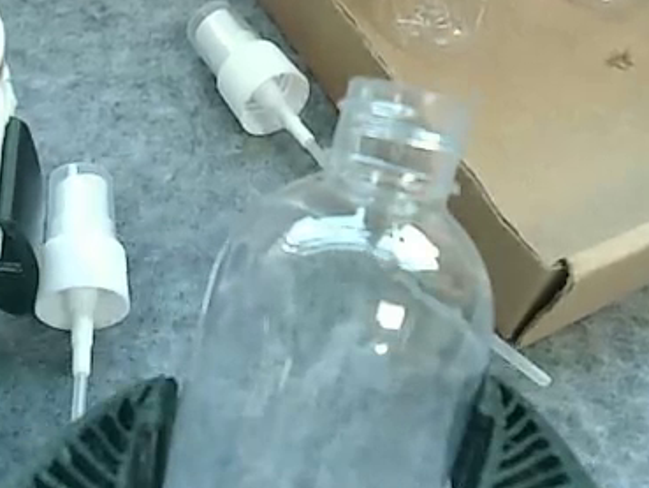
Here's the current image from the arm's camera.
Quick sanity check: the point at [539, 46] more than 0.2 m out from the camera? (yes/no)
yes

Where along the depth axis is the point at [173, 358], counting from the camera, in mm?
approx. 196 mm

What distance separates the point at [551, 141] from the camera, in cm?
approx. 24 cm

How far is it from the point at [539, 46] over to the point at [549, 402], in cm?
approx. 12 cm

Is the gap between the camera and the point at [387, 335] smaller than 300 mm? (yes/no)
yes

